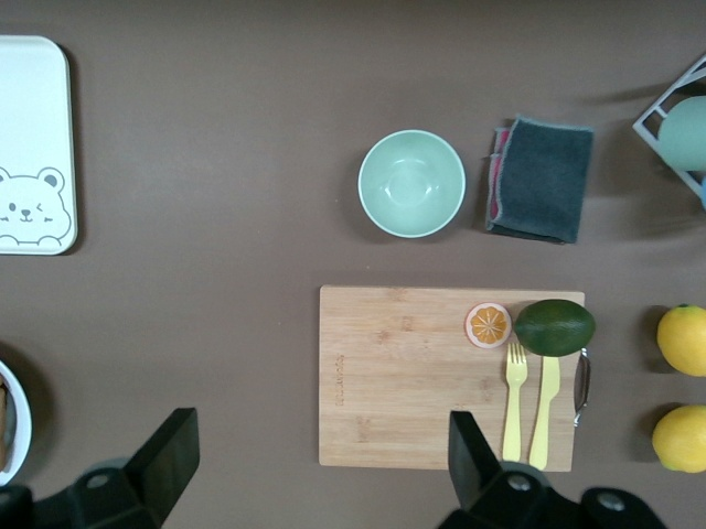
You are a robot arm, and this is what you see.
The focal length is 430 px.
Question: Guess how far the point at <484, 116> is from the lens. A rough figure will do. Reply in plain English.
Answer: That's 527 millimeters.

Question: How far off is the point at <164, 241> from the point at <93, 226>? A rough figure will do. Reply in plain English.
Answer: About 98 millimeters.

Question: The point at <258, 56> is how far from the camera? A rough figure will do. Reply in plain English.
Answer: The depth is 530 millimeters.

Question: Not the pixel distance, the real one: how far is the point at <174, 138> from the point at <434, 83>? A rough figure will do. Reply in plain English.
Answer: Just about 335 millimeters.

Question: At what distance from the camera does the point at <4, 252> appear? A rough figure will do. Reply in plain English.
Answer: About 559 millimeters.

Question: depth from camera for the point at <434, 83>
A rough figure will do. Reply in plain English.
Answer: Roughly 526 millimeters.

